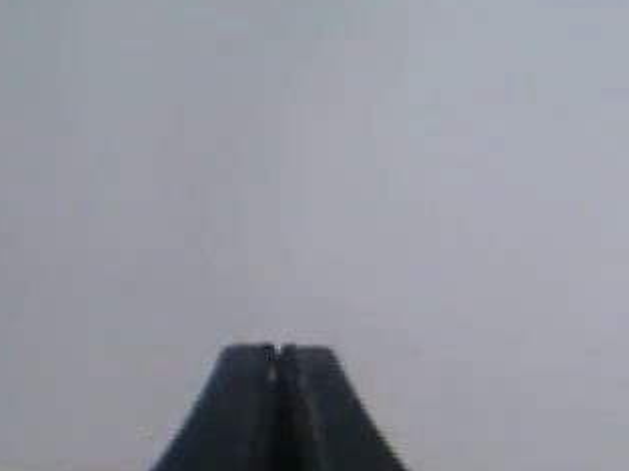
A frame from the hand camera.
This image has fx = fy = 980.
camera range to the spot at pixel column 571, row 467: 75 cm.
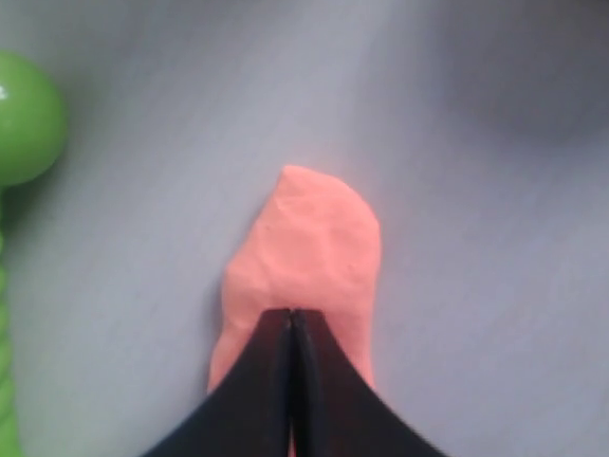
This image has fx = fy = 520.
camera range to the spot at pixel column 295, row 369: 10 cm.
